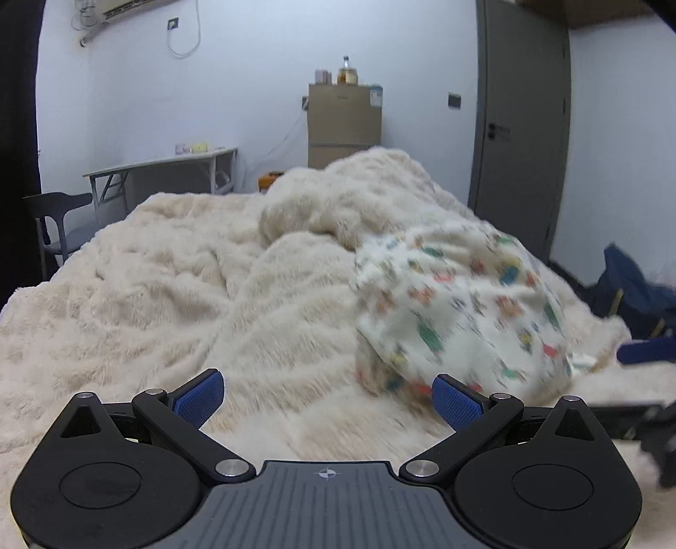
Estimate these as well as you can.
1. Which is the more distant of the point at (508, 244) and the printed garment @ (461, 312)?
Farther: the point at (508, 244)
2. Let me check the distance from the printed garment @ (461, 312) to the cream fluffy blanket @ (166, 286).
That's roughly 50.0 centimetres.
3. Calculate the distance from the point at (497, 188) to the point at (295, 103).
Just about 139.0 centimetres.
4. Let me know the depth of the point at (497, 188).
189.5 centimetres from the camera.
